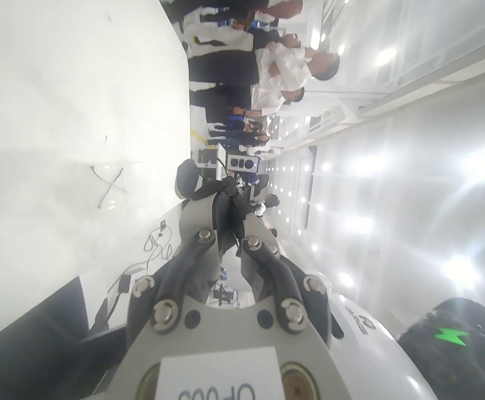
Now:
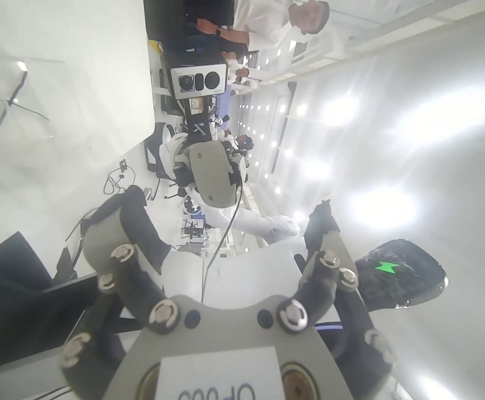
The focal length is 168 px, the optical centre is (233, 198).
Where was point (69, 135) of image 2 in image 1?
[133, 200]
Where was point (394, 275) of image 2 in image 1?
[466, 348]
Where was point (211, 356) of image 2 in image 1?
on the gripper
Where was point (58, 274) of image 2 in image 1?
[95, 326]
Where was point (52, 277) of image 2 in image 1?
[89, 328]
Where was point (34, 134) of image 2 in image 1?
[116, 200]
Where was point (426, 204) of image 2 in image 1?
out of view
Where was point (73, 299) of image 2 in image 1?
[102, 352]
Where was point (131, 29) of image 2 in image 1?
[180, 133]
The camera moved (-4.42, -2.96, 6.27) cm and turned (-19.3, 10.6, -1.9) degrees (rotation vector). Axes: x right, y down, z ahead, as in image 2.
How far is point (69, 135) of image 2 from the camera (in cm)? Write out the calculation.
Match in image 1: (133, 200)
Lens distortion: small
Corrected for the turn = (133, 200) rotated by (19.3, -10.6, 1.9) degrees = (77, 132)
Parallax in x = 77 − 69 = 8 px, too small to triangulate
Depth ≈ 26.6 cm
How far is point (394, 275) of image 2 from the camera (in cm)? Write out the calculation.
Match in image 1: (466, 348)
Lens distortion: small
Corrected for the turn = (466, 348) rotated by (19.3, -10.6, 1.9) degrees = (362, 256)
Parallax in x = 362 − 394 = -32 px
Pixels from centre = 362 − 233 = 129 px
Depth = (focal length × move right − pixels from centre × move ahead) / parallax = (168 × (-4.42) − 129 × 6.27) / (-32) = (-742.56 − 808.83) / (-32) = -1551.39 / (-32) = 48.5 cm
